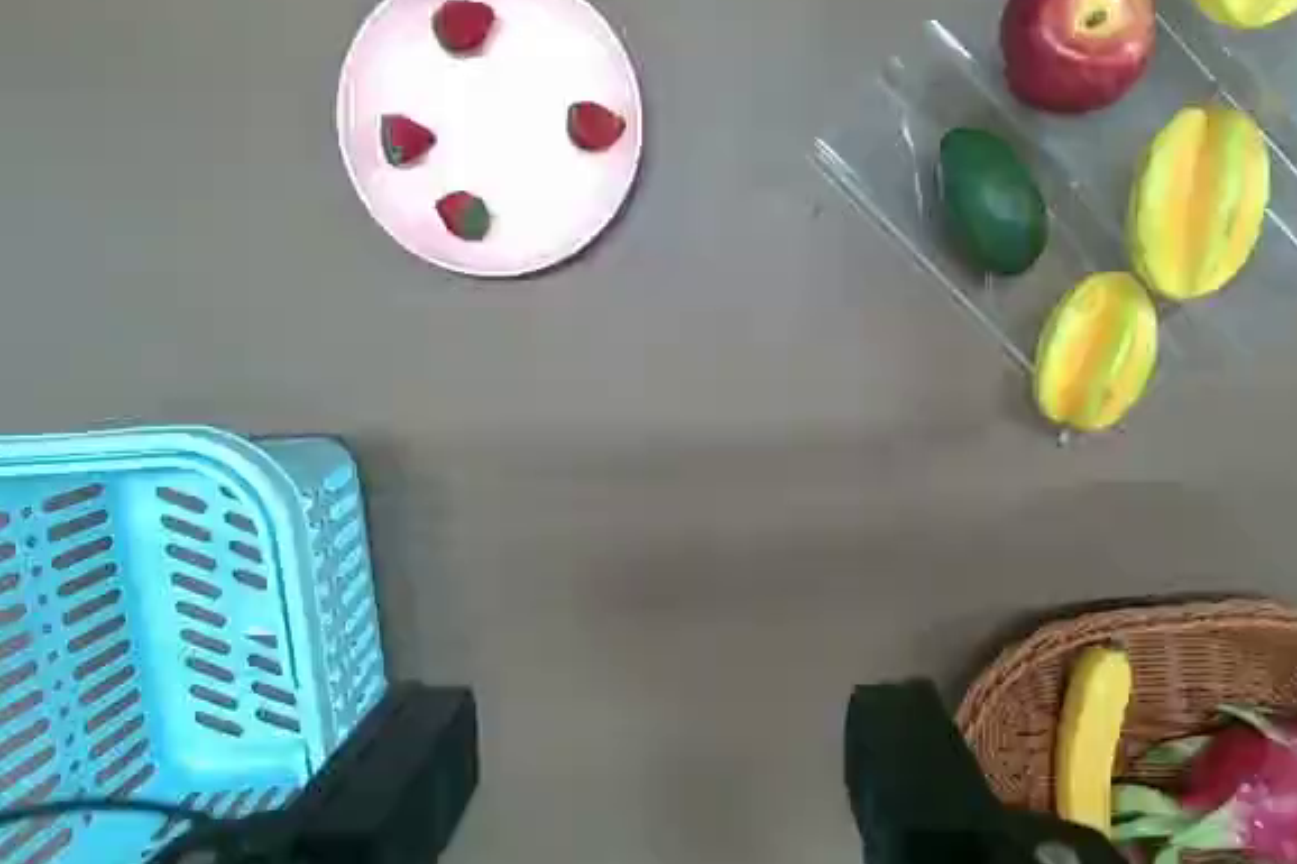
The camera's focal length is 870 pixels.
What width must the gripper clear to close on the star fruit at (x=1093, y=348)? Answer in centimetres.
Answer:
Around 7.6 cm
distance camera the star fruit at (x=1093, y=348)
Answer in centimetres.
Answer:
Around 54.0 cm
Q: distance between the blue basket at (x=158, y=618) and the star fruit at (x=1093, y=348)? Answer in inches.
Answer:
Around 26.7 in
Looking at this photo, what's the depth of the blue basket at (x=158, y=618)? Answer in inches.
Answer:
Around 24.8 in
